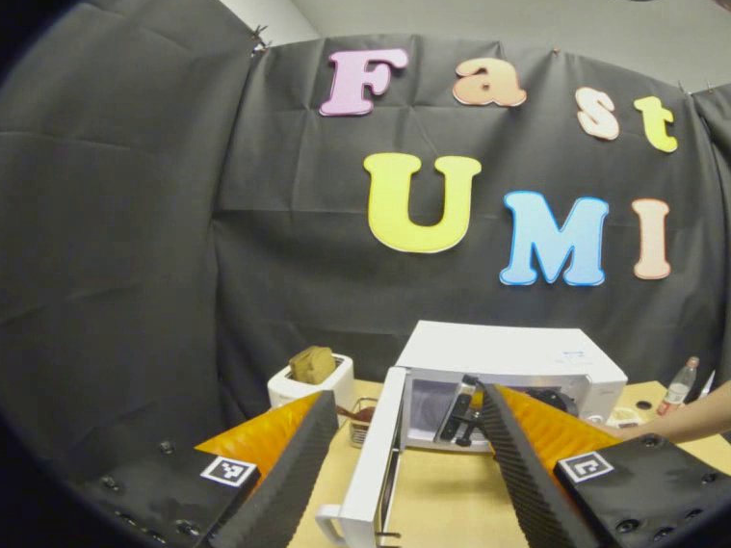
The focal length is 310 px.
1. Which is nearest the camera out of the spot at pixel [528, 180] and the spot at pixel [571, 352]?
spot at pixel [571, 352]
2. what depth is the white toaster at [306, 381] at
Answer in cm. Just the number.
62.6
3. depth check: the spot at pixel [342, 131] vs the white microwave at [509, 355], which is farther
spot at pixel [342, 131]
4. which is nearer, the spot at pixel [170, 282] or the spot at pixel [286, 243]
spot at pixel [170, 282]
